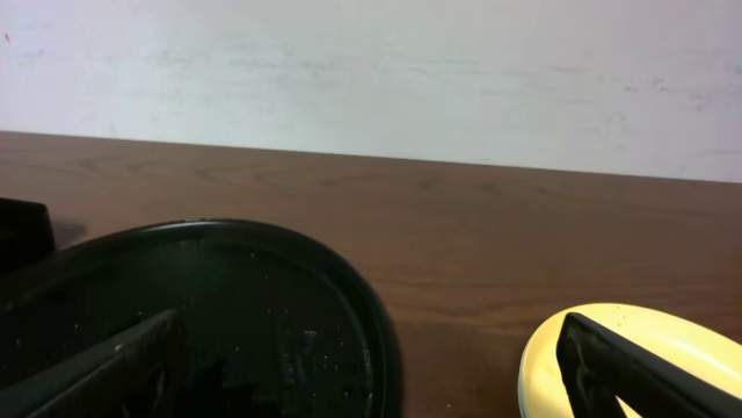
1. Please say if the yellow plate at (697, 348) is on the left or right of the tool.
right
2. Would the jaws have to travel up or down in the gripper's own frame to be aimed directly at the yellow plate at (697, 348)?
down
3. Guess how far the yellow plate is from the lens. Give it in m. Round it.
0.25
